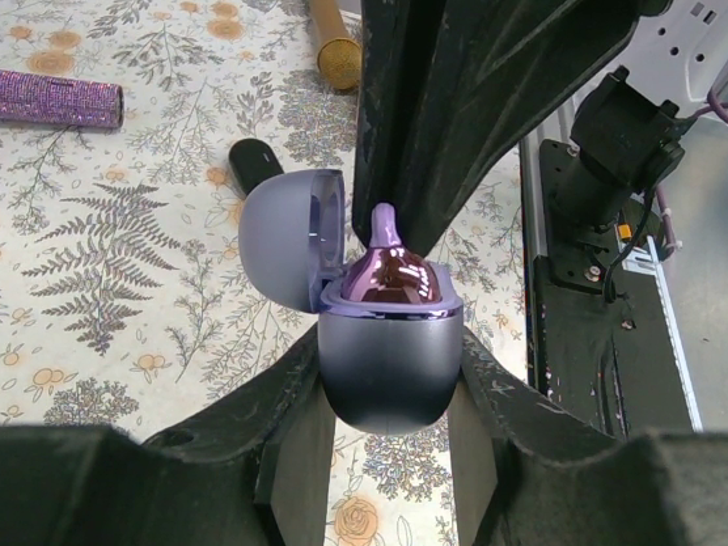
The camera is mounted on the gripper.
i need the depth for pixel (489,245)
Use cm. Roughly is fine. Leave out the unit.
50
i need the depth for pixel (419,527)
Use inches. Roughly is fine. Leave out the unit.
14
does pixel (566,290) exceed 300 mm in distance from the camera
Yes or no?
Yes.
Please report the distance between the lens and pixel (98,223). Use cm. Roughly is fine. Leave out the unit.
44
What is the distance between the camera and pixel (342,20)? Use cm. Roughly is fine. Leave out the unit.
63
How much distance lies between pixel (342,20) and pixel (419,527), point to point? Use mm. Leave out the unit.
527
